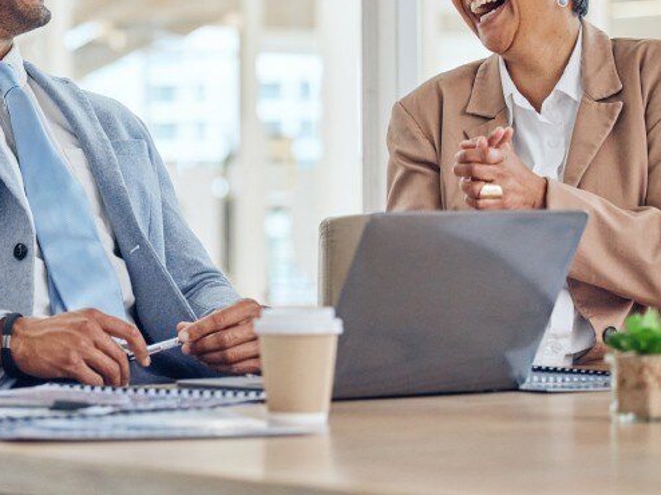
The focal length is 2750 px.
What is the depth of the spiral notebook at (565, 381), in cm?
420.6
